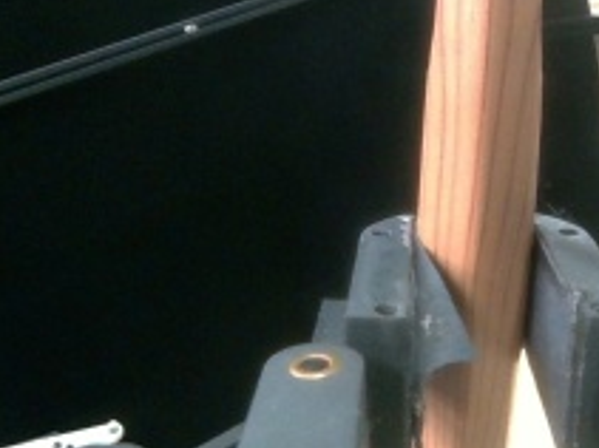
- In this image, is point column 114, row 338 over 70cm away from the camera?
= yes
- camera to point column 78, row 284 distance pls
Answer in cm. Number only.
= 118
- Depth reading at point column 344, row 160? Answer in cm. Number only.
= 127
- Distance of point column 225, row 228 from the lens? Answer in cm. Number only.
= 124
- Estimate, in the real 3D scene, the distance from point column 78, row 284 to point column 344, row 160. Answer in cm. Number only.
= 54
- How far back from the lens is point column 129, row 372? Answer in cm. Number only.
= 124
